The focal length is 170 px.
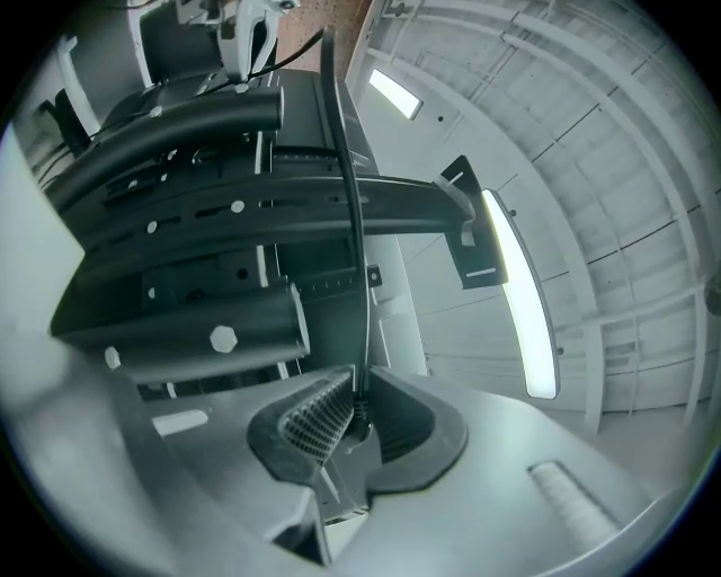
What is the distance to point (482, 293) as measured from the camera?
4.091ft

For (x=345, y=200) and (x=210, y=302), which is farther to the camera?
(x=345, y=200)

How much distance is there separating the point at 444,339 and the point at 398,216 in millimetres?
1967

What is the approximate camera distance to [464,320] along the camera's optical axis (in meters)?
1.48

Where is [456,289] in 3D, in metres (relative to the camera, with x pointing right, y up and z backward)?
(0.881, -0.044, -1.496)

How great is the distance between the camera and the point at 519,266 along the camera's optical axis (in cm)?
68.1

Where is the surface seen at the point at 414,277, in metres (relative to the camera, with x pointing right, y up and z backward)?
(0.628, 0.083, -2.081)

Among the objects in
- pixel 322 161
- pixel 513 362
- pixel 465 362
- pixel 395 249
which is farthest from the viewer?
pixel 465 362

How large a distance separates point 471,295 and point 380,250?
141.8 cm

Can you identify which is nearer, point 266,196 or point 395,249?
point 266,196

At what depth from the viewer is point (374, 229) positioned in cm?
16.2

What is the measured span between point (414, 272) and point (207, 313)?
2111mm

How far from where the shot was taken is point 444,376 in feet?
6.15

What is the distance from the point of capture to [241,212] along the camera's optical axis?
12.0cm

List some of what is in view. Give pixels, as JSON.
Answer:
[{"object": "cable", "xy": [356, 224]}]

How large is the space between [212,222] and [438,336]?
212.1cm

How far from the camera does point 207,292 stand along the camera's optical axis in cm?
10.7

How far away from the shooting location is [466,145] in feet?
3.33
